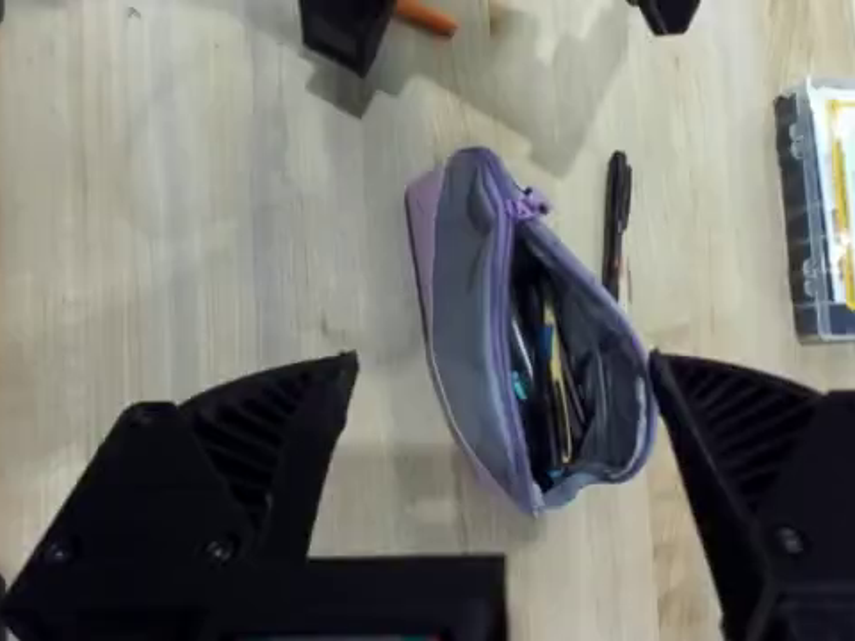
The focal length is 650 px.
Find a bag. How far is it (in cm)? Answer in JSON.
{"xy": [480, 234], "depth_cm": 35.4}
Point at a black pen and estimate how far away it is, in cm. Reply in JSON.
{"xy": [618, 198], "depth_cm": 45.6}
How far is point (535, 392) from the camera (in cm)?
40.2
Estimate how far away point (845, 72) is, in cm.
53.4
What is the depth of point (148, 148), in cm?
38.5
